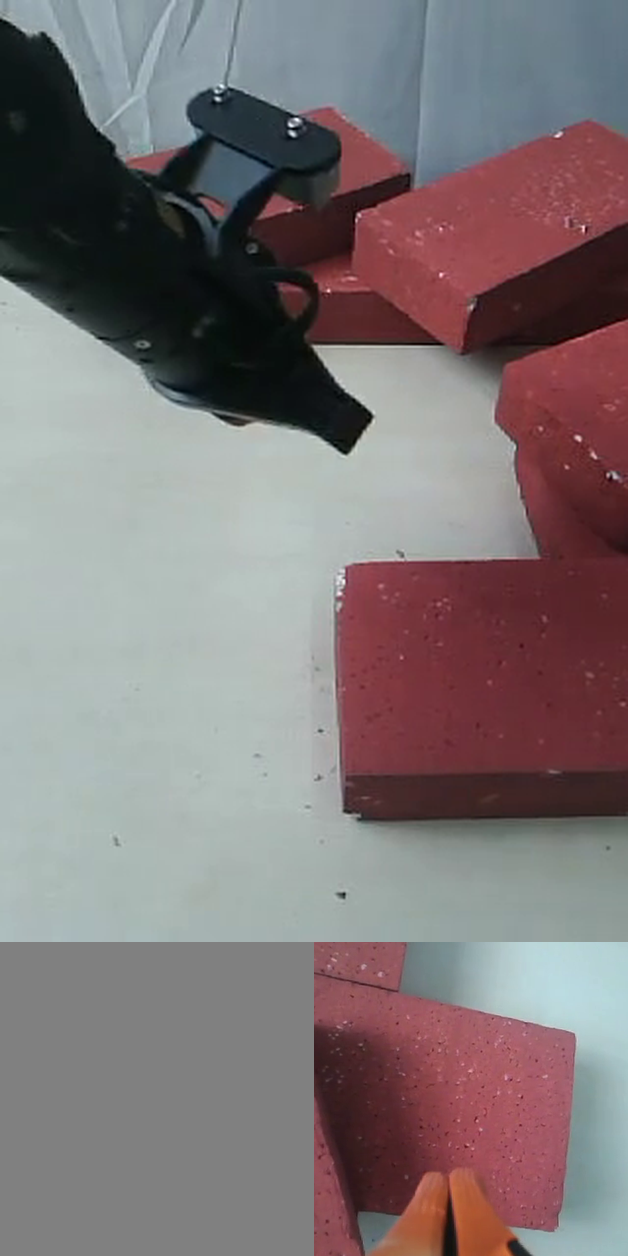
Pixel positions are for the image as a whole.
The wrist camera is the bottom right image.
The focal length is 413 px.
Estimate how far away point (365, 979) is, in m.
0.227
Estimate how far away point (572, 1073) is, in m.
0.247
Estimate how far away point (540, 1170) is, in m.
0.235
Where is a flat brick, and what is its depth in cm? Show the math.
Position in the image: (462, 1101)
Endpoints: (362, 1209), (406, 997)
Span in the image = √((406 − 362)² + (1209 − 997)²) = 217 px
Real span ≈ 11.6 cm
Depth = focal length × real span / span in the image = 413 × 11.6 / 217 = 22.1 cm
